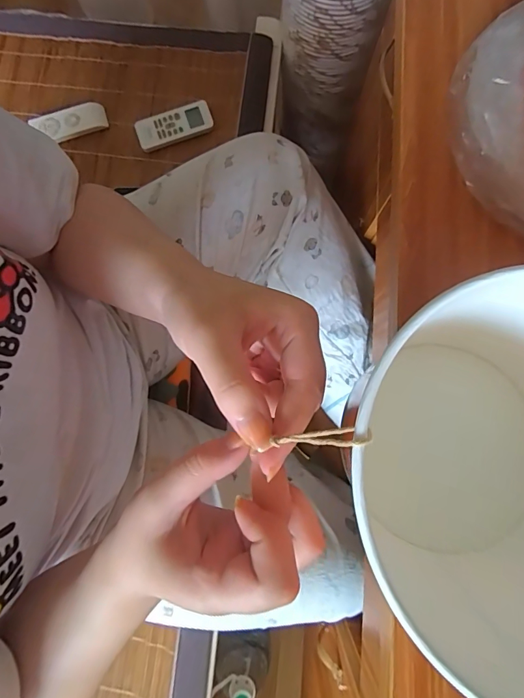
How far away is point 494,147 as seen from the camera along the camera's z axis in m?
0.276

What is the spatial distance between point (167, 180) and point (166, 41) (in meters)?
0.404

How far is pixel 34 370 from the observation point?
1.005 ft

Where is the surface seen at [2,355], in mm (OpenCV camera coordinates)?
(-175, 2, 276)

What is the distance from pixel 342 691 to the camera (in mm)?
528

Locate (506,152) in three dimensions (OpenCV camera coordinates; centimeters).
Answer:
(17.3, -14.1, 27.3)

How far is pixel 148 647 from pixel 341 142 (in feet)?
3.204

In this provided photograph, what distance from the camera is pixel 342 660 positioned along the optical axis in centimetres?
53.3

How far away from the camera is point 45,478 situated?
319 mm

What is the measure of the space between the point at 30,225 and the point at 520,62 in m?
0.371

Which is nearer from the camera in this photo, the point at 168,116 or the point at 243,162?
the point at 243,162

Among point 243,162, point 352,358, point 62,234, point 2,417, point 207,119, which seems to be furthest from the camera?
point 207,119

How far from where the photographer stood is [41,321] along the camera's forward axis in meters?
0.312

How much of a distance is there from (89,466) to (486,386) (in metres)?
0.334

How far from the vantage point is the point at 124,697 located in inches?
23.51

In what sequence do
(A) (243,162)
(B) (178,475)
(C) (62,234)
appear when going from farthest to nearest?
(A) (243,162) → (C) (62,234) → (B) (178,475)

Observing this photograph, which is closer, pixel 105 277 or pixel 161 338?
pixel 105 277

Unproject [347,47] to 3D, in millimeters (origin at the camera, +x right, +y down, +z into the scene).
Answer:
(143, -503, 614)

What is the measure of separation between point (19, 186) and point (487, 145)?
0.339m

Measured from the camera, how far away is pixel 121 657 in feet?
1.993

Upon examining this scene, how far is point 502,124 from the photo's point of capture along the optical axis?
26.4 cm

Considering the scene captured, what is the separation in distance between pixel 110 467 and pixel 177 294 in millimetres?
274
